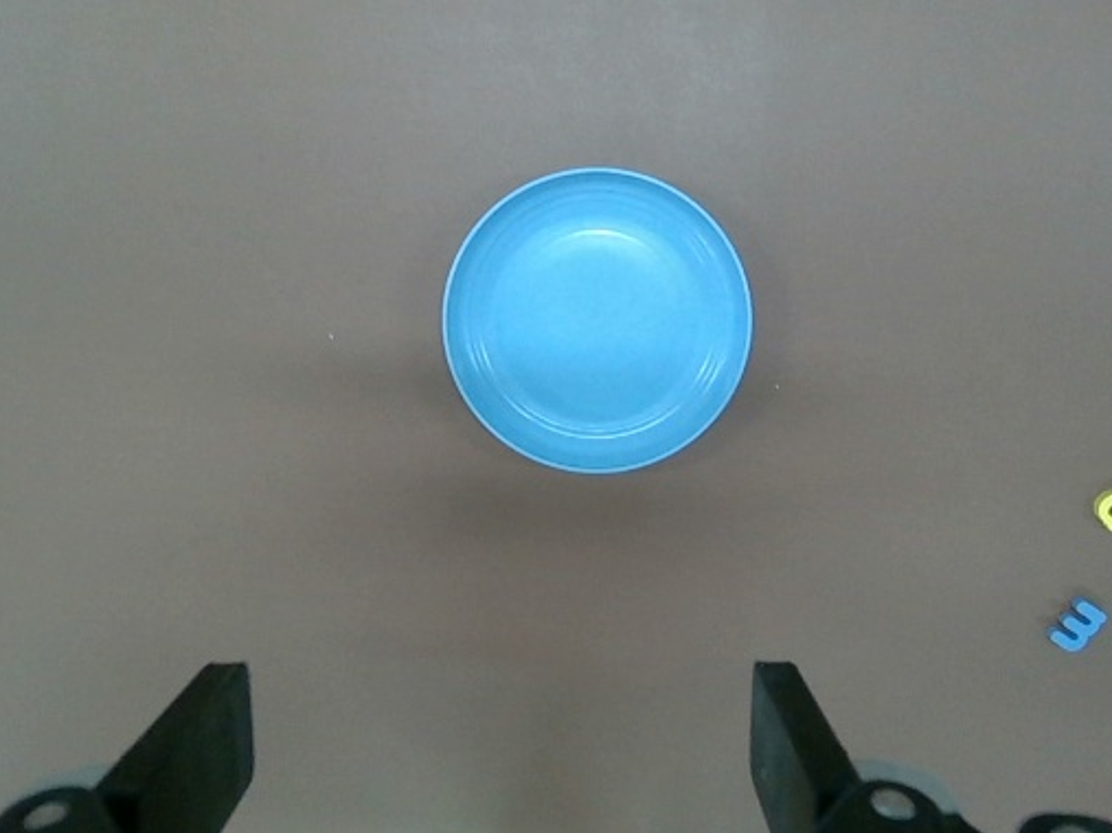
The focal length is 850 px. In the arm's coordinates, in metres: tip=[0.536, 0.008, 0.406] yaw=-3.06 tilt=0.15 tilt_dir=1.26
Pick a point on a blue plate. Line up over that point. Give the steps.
Blue plate: pixel (595, 321)
Spot straight below the gripper: (576, 315)
Error right in the image ~ 0.012 m
Error up in the image ~ -0.004 m
Image right, in the arm's axes = (cos(yaw), sin(yaw)) = (cos(-3.06), sin(-3.06)) = (-0.997, -0.082)
Image up, in the arm's axes = (-sin(yaw), cos(yaw)) = (0.082, -0.997)
Move = error right * image right + error up * image up = 0.012 * (-0.997, -0.082) + (-0.004) * (0.082, -0.997) = (-0.012, 0.003) m
New position = tip + move = (0.536, 0.008) + (-0.012, 0.003) = (0.524, 0.011) m
Length of the move = sqrt((-0.012)**2 + 0.003**2) = 0.012 m
Lined up before the move (within 0.02 m)? 0.012 < 0.02, so yes
